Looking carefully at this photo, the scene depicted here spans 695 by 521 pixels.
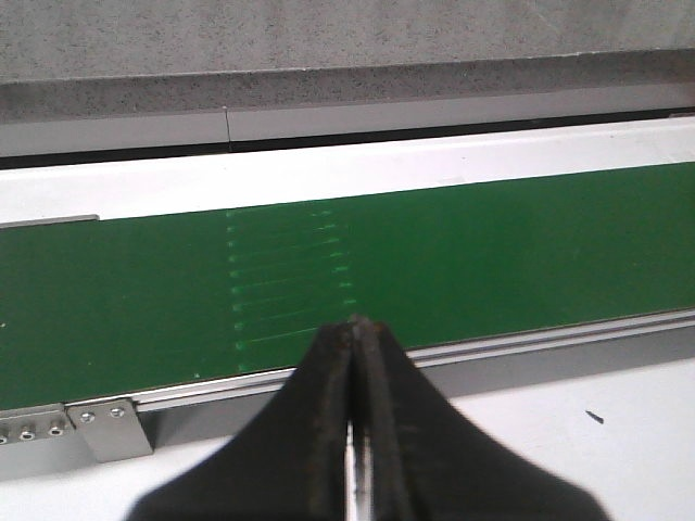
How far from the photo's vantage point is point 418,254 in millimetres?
388

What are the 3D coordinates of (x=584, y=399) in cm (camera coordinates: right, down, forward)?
(17.0, 11.7, 38.5)

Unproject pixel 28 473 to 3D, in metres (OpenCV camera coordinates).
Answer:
(-0.199, 0.148, 0.333)

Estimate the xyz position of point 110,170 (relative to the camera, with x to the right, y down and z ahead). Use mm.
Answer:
(-242, -67, 545)

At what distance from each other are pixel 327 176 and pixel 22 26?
352 mm

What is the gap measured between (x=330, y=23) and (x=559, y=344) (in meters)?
0.426

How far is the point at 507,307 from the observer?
1.168 feet

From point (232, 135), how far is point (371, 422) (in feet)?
1.720

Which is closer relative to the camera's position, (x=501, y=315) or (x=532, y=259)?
(x=501, y=315)

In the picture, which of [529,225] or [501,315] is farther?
[529,225]

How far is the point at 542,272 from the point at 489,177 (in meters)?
0.205

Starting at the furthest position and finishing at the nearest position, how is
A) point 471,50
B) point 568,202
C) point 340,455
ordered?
point 471,50 > point 568,202 > point 340,455

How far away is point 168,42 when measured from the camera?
0.546 m

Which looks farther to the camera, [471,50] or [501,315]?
[471,50]

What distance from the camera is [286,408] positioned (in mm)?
80

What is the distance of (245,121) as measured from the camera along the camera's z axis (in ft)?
1.843

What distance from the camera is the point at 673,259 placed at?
0.394 meters

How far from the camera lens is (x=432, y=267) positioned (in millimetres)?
379

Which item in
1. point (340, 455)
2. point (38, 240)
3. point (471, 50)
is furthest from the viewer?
point (471, 50)

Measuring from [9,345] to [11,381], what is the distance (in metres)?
0.026

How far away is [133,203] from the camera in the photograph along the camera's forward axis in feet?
1.681

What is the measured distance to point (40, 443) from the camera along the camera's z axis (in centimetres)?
34.7

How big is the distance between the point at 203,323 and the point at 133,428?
0.071m
